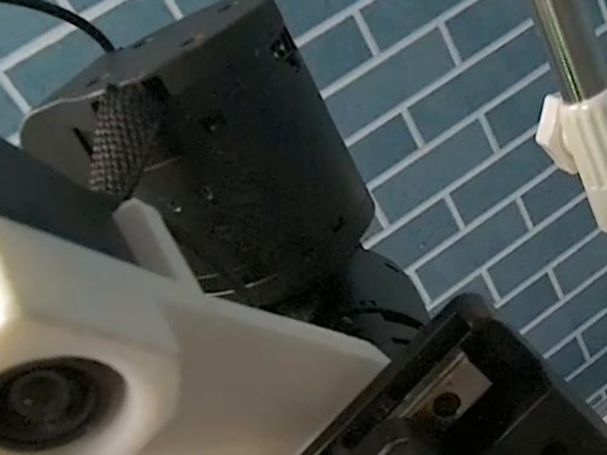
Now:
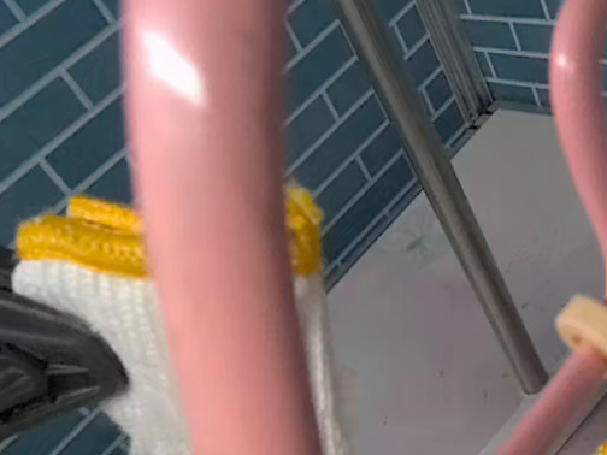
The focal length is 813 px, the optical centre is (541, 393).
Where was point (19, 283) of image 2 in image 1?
moved
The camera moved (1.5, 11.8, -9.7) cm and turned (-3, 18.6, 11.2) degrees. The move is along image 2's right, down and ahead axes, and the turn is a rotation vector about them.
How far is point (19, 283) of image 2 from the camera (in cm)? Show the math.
In image 1: it moved, so can't triangulate
Depth by eye ≈ 15.1 cm
